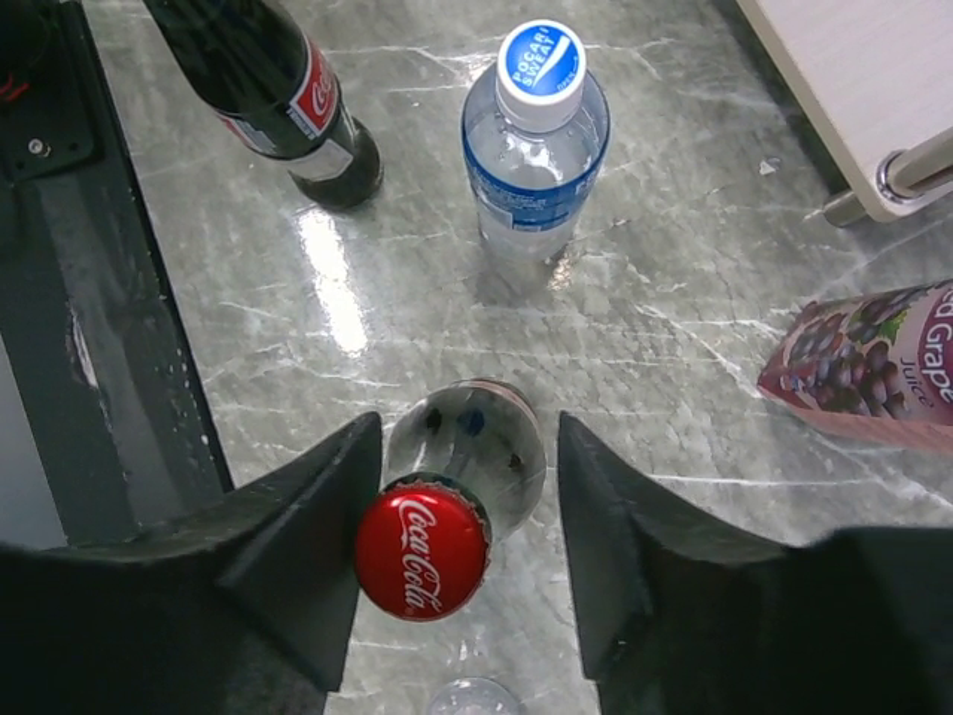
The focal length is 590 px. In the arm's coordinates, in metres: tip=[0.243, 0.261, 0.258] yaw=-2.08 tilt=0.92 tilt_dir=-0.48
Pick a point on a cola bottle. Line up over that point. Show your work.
Cola bottle: pixel (243, 52)
Where the gripper would land: (475, 418)
Error right in the picture: about -0.098 m
Error up in the picture: about 0.145 m
Picture right, in the arm's axes = (cos(yaw), sin(yaw)) = (cos(-2.08), sin(-2.08)) = (-0.487, -0.873)
Picture up, in the arm's axes = (-sin(yaw), cos(yaw)) = (0.873, -0.487)
Move = error right * picture right + error up * picture up = -0.098 * (-0.487, -0.873) + 0.145 * (0.873, -0.487) = (0.174, 0.015) m
Target = tip + move = (0.243, 0.261) + (0.174, 0.015) = (0.417, 0.276) m
Length of the move = sqrt(0.174^2 + 0.015^2) = 0.175 m
Lined up already (within 0.02 m)? 0.175 >= 0.02, so no
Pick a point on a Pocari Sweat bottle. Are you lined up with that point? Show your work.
Pocari Sweat bottle: pixel (533, 110)
Where the gripper would land: (475, 418)
Error right in the picture: about 0.018 m
Error up in the picture: about 0.103 m
Picture right, in the arm's axes = (cos(yaw), sin(yaw)) = (cos(-2.08), sin(-2.08)) = (-0.487, -0.873)
Picture up, in the arm's axes = (-sin(yaw), cos(yaw)) = (0.873, -0.487)
Move = error right * picture right + error up * picture up = 0.018 * (-0.487, -0.873) + 0.103 * (0.873, -0.487) = (0.081, -0.066) m
Target = tip + move = (0.243, 0.261) + (0.081, -0.066) = (0.324, 0.195) m
Length of the move = sqrt(0.081^2 + (-0.066)^2) = 0.104 m
Lined up (within 0.02 m)? 0.104 >= 0.02, so no
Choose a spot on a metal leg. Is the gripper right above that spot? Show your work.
Metal leg: pixel (845, 209)
Where the gripper would land: (475, 418)
Error right in the picture: about 0.225 m
Error up in the picture: about 0.122 m
Picture right, in the arm's axes = (cos(yaw), sin(yaw)) = (cos(-2.08), sin(-2.08)) = (-0.487, -0.873)
Picture up, in the arm's axes = (-sin(yaw), cos(yaw)) = (0.873, -0.487)
Move = error right * picture right + error up * picture up = 0.225 * (-0.487, -0.873) + 0.122 * (0.873, -0.487) = (-0.003, -0.256) m
Target = tip + move = (0.243, 0.261) + (-0.003, -0.256) = (0.240, 0.005) m
Length of the move = sqrt((-0.003)^2 + (-0.256)^2) = 0.256 m
Lined up (within 0.02 m)? 0.256 >= 0.02, so no
